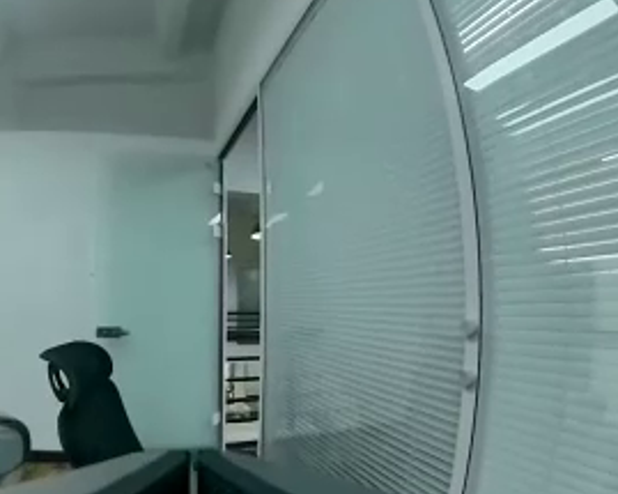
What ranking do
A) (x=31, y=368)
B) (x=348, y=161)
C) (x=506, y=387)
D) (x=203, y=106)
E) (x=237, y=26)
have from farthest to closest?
(x=203, y=106)
(x=237, y=26)
(x=31, y=368)
(x=348, y=161)
(x=506, y=387)

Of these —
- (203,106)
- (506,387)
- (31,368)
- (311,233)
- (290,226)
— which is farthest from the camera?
(203,106)

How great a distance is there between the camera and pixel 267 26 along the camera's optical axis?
170.3 cm

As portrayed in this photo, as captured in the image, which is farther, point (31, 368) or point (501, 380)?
point (31, 368)

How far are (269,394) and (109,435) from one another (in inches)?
32.44

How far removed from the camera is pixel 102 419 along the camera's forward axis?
773mm

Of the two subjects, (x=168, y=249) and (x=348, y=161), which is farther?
(x=168, y=249)

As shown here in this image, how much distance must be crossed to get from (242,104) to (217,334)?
1.532 metres

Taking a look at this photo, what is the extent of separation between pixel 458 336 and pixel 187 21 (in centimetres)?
297.7

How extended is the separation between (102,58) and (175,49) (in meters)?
0.623

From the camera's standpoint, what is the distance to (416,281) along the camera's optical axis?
2.744ft

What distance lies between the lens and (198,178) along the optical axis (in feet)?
8.088

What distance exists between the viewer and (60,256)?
189.6cm

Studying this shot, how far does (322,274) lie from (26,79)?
8.841ft

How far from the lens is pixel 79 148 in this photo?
208.4 cm

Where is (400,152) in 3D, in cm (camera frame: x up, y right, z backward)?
(23.9, 23.8, -90.6)

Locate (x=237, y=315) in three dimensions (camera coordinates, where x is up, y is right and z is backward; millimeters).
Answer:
(-496, -501, -2427)

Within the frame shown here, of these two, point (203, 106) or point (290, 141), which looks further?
point (203, 106)

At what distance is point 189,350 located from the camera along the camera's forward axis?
219.7cm

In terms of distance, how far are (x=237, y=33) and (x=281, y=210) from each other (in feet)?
4.836

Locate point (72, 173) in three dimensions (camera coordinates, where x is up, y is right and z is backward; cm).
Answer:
(56.3, -161.0, -202.9)

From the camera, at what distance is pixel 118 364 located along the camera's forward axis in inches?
76.98

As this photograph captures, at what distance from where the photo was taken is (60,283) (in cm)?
186.6
